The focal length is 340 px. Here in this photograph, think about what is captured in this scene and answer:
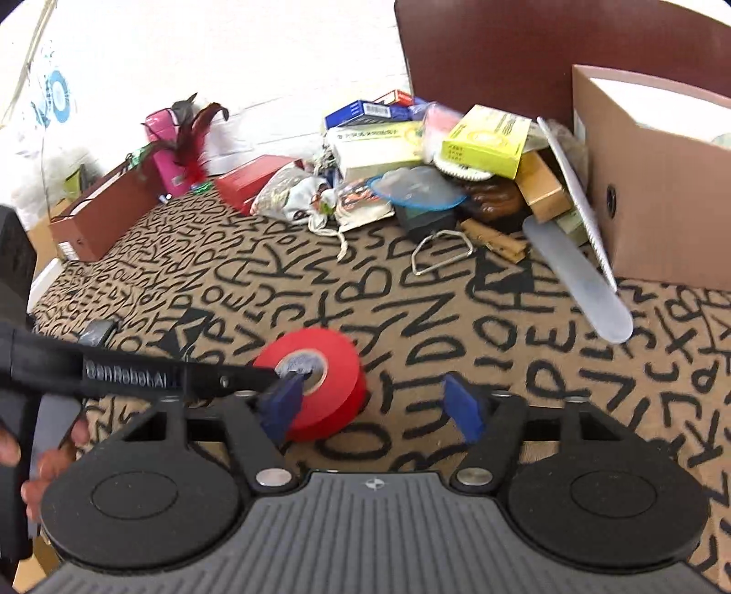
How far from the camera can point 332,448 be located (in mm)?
172

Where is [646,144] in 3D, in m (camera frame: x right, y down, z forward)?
(0.158, -0.088, 0.137)

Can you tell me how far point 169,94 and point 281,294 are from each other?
24.02 inches

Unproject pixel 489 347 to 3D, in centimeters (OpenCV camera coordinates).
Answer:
(6.9, 3.1, 19.9)

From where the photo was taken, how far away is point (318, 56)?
0.43 meters

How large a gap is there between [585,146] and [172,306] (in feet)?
1.48

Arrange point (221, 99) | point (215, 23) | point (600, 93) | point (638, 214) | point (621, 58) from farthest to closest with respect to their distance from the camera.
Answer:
1. point (221, 99)
2. point (215, 23)
3. point (621, 58)
4. point (600, 93)
5. point (638, 214)

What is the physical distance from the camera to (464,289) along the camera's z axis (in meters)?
0.24

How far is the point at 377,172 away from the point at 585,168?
210 millimetres

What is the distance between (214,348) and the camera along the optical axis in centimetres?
25.1

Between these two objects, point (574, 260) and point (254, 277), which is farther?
point (254, 277)

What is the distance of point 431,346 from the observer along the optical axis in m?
0.21

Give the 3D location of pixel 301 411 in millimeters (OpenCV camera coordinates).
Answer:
(-40, 63, 176)

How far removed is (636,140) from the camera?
0.462ft

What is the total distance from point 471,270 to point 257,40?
51.4cm

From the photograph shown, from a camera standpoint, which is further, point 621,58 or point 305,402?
point 621,58

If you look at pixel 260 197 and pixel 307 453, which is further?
pixel 260 197

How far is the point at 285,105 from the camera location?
50.1cm

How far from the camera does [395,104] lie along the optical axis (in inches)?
13.78

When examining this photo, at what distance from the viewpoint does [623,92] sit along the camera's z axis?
0.29 metres

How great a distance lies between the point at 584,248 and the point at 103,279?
625mm

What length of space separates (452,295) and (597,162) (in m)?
0.19

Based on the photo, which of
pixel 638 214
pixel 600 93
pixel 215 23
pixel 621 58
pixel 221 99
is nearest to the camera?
pixel 638 214
